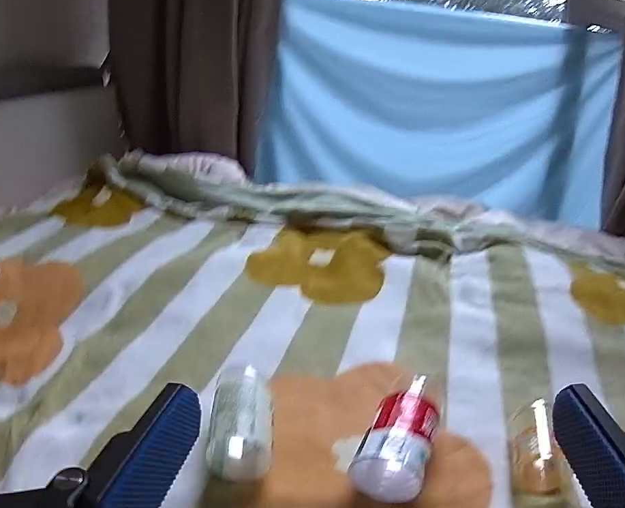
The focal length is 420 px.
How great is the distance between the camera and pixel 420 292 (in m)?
0.664

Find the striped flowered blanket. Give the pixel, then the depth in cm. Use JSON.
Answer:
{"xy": [442, 296], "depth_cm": 65.3}

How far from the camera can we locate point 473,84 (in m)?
1.104

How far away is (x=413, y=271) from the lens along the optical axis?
712mm

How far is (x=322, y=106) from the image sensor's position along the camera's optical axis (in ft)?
4.144

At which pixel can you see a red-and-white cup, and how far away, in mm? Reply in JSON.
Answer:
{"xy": [398, 442], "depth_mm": 325}

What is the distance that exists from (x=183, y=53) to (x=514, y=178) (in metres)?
1.060

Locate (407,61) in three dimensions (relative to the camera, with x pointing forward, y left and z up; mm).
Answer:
(1135, -268, 580)

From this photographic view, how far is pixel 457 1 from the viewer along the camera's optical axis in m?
1.054

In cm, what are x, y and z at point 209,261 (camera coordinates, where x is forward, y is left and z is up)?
(73.2, 18.4, -1.2)

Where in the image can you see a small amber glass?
(536, 446)

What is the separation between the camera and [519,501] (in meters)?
0.311

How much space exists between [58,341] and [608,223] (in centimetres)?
130.1

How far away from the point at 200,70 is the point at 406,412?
107.0 cm

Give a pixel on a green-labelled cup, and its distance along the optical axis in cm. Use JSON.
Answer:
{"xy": [239, 436], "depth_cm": 33.5}

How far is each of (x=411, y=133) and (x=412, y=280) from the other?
0.677 meters

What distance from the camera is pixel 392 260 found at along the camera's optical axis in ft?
2.427

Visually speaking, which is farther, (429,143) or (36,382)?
(429,143)

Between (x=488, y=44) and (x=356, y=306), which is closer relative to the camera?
(x=356, y=306)

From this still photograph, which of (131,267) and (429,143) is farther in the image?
(429,143)

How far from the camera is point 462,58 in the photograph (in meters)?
1.087
